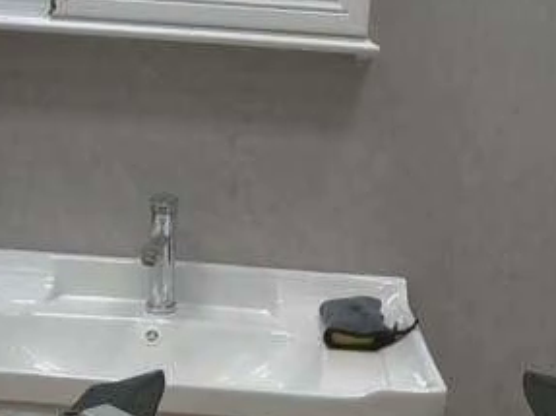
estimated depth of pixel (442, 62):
1.25 metres
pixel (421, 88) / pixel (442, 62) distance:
0.05 metres
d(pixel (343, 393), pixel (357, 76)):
0.60 metres
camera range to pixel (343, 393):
0.83 metres
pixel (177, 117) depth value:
1.28 metres
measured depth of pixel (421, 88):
1.25 metres
